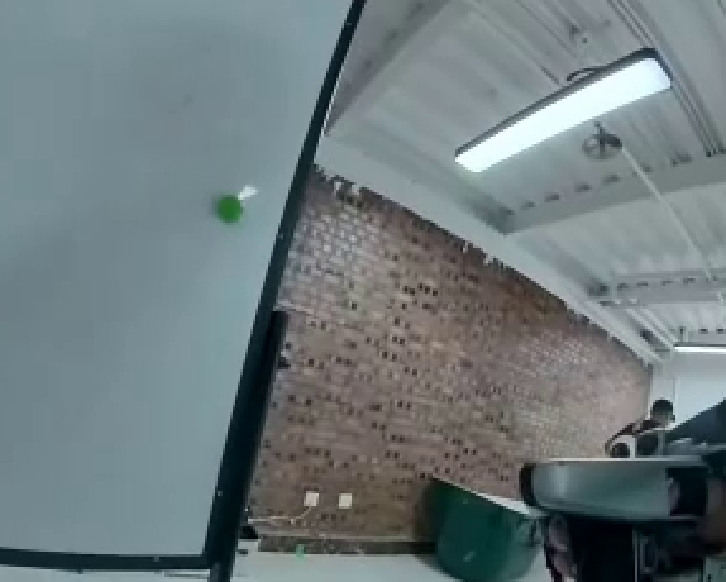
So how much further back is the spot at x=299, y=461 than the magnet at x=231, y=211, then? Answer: approx. 2.01 m
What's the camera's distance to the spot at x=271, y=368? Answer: approx. 0.50 m
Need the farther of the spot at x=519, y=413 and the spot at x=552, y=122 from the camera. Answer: the spot at x=519, y=413
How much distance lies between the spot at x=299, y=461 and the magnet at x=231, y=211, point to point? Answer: approx. 2.42 m
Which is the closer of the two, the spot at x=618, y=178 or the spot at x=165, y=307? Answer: the spot at x=165, y=307
